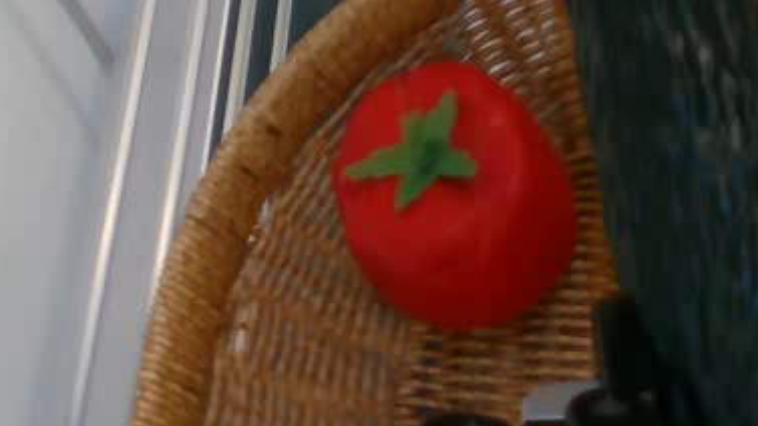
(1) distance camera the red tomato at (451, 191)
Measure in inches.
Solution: About 13.5 in
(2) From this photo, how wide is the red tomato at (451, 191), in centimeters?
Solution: About 6.9 cm
